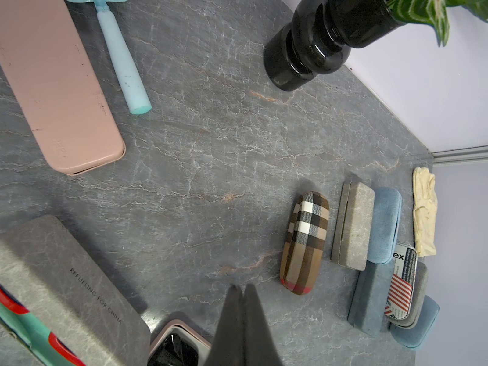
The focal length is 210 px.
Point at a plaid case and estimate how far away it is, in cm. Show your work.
Location: (308, 224)
Opposite edges: (286, 238), (323, 246)
Size in the image = √((323 - 286)² + (246 - 238)²) = 38 px
Actual size ≈ 6.2 cm
Depth = focal length · actual size / size in the image = 210 · 6.2 / 38 = 34.3 cm
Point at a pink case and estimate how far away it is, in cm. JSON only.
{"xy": [29, 28], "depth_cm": 19.1}
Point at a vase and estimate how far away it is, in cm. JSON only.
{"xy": [332, 27], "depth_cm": 26.2}
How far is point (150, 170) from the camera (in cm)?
26.2
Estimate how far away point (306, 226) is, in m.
0.335
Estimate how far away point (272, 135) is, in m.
0.359
